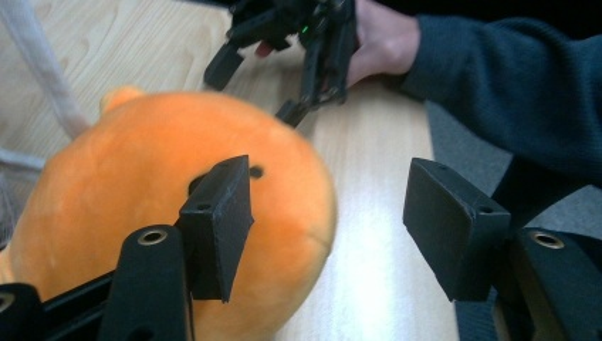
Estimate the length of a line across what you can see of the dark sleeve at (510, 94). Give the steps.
Real size ≈ 11.6 cm
Endpoints: (499, 145), (528, 20)
Size in the image = sqrt((528 - 499)^2 + (145 - 20)^2) = 128 px
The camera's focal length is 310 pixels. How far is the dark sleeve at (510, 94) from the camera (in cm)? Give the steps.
Distance = focal length * real size / size in the image = 310 * 11.6 / 128 = 28.1 cm
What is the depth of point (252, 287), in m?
0.107
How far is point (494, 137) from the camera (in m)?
0.289
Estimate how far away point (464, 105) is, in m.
0.287
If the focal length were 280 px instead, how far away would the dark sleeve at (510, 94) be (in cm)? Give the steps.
Distance = focal length * real size / size in the image = 280 * 11.6 / 128 = 25.4 cm
